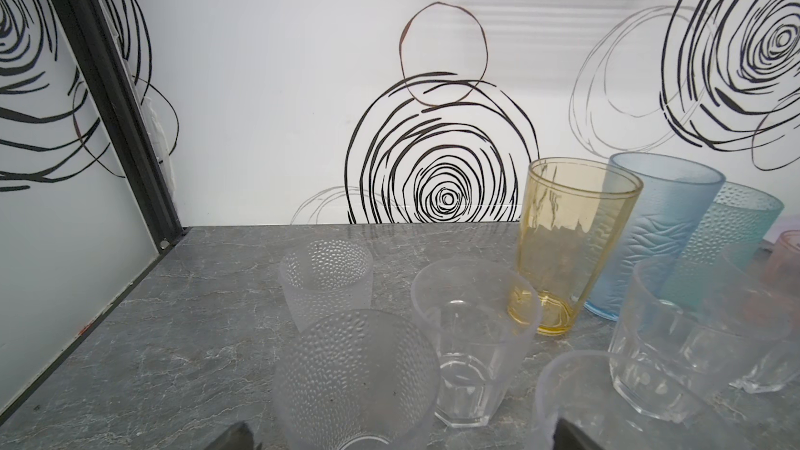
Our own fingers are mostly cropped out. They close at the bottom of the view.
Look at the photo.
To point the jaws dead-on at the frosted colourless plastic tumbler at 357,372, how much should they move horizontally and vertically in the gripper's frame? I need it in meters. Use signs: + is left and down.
[0.028, 0.070]
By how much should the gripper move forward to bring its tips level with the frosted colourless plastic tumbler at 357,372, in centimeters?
9.2
